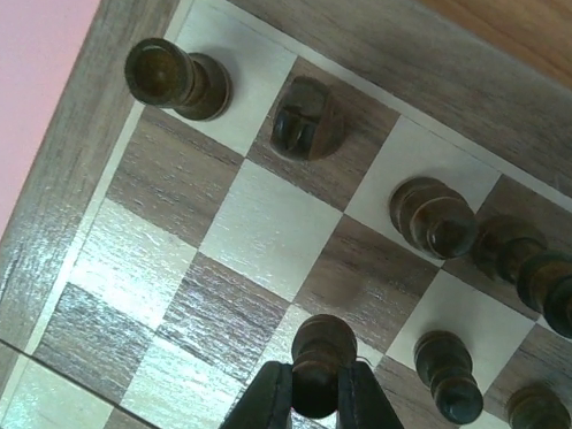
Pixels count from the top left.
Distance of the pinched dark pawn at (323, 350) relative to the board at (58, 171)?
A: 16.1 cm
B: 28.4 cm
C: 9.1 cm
C
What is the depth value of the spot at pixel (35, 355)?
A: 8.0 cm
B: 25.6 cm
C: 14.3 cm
C
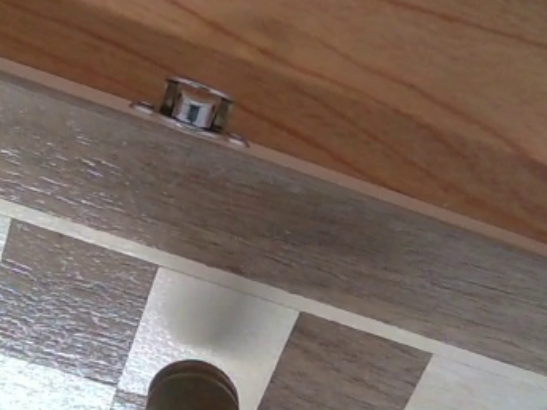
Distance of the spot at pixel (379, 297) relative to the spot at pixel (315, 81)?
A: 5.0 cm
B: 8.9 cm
A
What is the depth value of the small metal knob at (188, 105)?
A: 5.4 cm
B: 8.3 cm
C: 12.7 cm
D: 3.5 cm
C
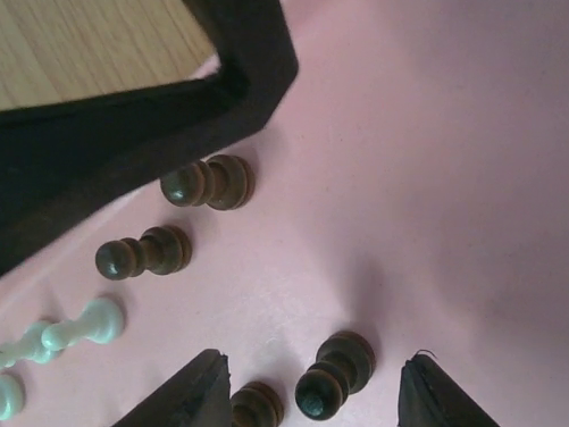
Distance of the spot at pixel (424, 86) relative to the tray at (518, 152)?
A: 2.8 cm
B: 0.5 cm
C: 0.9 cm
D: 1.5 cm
A
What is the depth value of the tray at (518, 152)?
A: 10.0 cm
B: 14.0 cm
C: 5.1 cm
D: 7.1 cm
A
